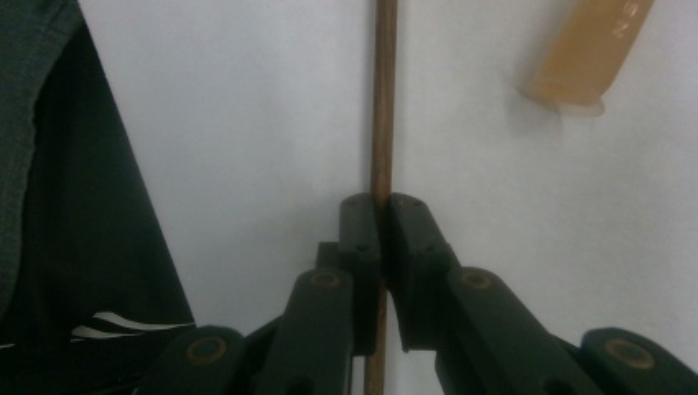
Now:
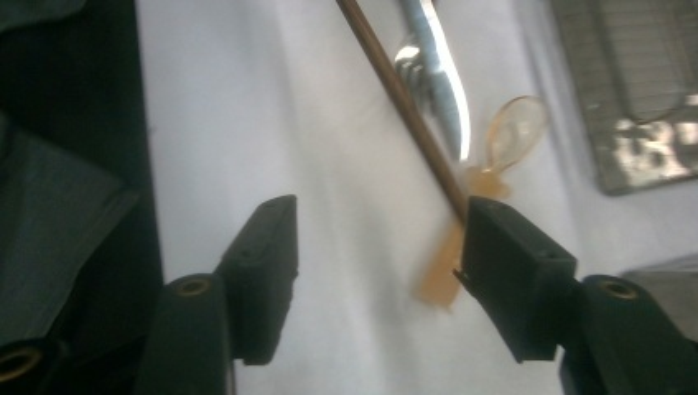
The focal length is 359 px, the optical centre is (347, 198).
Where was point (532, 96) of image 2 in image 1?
out of view
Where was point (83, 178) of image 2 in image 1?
out of view
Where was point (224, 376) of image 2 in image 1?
on the gripper
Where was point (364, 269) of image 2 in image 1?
[438, 52]
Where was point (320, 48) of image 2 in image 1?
out of view
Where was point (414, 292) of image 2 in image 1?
[523, 86]
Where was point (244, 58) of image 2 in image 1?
out of view
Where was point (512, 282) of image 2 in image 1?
on the gripper
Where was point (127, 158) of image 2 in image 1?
out of view
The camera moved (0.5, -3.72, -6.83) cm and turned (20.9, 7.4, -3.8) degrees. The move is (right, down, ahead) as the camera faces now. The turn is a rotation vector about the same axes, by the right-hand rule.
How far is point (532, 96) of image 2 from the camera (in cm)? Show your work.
In image 1: out of view, so can't triangulate
Depth by eye ≈ 22.0 cm
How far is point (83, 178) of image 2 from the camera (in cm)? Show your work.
In image 1: out of view, so can't triangulate
Depth by eye ≈ 22.8 cm
